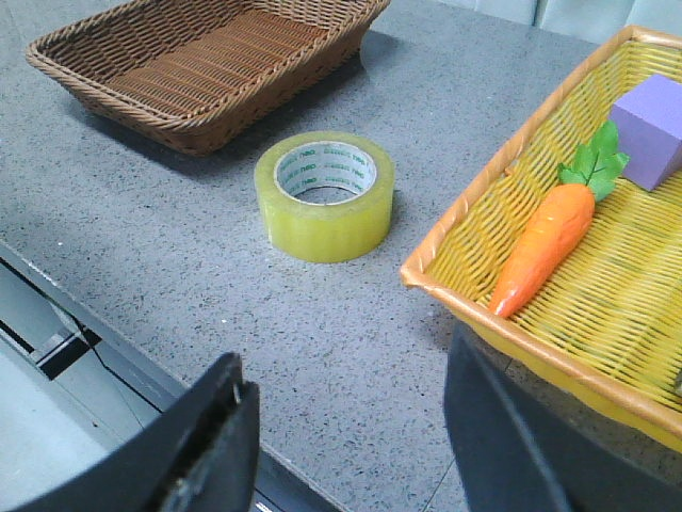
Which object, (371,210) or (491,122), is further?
(491,122)

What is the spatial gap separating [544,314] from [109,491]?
34.3 centimetres

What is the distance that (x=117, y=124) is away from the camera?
0.55m

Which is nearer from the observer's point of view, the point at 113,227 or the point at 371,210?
the point at 371,210

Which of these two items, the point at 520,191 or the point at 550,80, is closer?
the point at 520,191

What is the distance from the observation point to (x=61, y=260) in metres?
0.41

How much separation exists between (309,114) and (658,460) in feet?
1.38

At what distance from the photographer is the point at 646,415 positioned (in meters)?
0.26

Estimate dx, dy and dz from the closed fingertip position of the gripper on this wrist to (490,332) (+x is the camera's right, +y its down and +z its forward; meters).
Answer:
(0.083, 0.018, 0.179)

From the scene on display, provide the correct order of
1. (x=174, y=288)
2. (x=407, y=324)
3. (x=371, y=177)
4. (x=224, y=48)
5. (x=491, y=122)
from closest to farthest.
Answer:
(x=407, y=324)
(x=174, y=288)
(x=371, y=177)
(x=491, y=122)
(x=224, y=48)

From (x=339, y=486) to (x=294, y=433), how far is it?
0.133ft

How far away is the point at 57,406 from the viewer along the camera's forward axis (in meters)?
1.20

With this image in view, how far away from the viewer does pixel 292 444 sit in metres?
0.31

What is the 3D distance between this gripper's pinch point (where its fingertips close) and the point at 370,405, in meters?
0.22

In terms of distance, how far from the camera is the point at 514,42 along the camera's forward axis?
0.67m

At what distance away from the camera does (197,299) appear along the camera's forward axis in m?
0.39

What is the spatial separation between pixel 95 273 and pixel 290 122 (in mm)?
245

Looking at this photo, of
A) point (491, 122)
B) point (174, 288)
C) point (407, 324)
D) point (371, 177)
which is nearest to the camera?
point (407, 324)

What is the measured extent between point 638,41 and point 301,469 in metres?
0.48

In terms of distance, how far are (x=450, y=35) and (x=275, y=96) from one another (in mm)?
283

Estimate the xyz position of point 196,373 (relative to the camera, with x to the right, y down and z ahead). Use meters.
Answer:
(-0.092, 0.085, 0.344)

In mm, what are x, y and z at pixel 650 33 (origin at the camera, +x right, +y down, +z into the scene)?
(290, -195, 490)

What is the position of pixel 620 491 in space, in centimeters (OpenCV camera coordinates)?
(3.4, 2.9, 6.3)

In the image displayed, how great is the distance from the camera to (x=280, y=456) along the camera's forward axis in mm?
306

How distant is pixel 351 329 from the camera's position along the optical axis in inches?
14.44

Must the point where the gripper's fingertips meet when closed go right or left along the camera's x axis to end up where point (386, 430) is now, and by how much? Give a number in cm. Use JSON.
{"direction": "right", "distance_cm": 2.6}

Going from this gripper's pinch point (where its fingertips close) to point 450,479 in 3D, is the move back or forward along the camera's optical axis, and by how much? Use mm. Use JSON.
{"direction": "forward", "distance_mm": 179}
